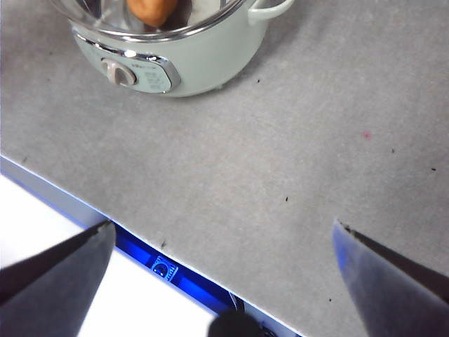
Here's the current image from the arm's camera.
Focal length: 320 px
Depth-wise, along the approach, the orange-brown potato lies in front of the fingers by 284 mm.
Measured in the wrist cam image, the orange-brown potato's vertical distance from the end effector's aim line is 106 mm up.
In this image, the orange-brown potato sits on the gripper's left.
